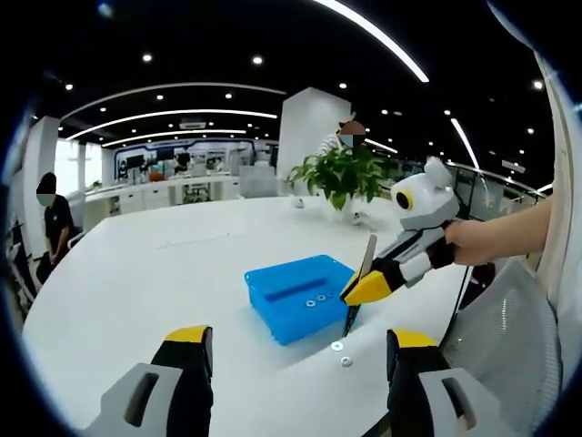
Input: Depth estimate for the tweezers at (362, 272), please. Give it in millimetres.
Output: Looks like 203 millimetres.
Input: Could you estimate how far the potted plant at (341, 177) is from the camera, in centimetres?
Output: It's roughly 66.2 centimetres from the lens.
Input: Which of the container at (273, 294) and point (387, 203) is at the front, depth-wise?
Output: I'd say the container at (273, 294).
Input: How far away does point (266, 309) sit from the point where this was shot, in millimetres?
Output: 222 millimetres.
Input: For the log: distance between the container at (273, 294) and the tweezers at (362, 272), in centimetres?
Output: I'd say 17.2 centimetres.
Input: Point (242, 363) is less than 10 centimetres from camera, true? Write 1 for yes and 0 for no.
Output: 0
